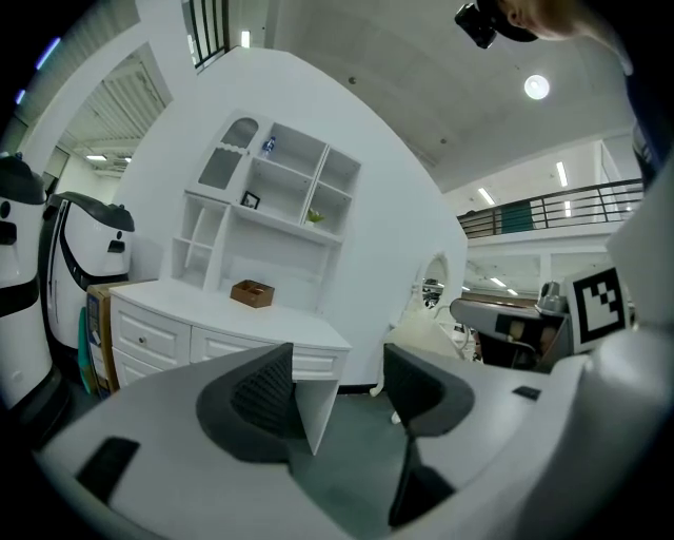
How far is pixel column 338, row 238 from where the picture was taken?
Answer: It's 0.985 meters away.
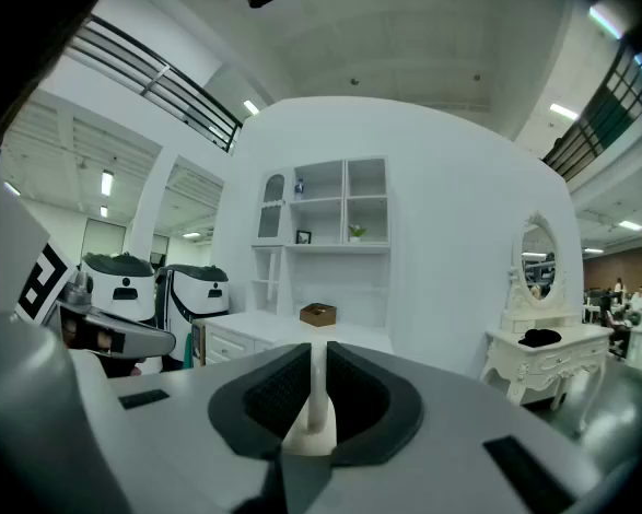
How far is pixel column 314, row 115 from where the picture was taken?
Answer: It's 1.622 meters away.
